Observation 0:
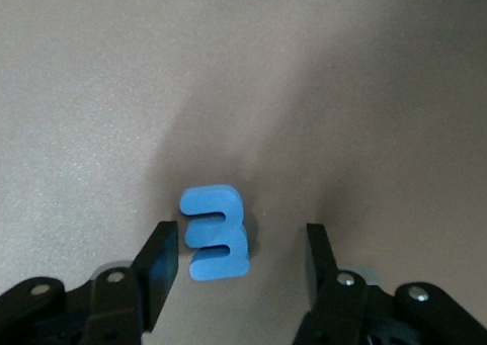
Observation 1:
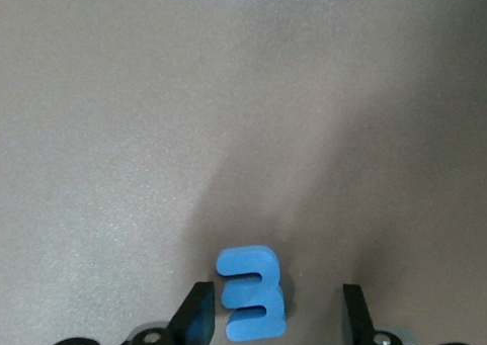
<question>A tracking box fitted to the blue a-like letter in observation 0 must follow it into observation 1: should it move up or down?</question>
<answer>Down.</answer>
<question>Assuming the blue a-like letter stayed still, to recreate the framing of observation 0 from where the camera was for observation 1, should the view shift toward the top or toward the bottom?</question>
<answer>Toward the bottom.</answer>
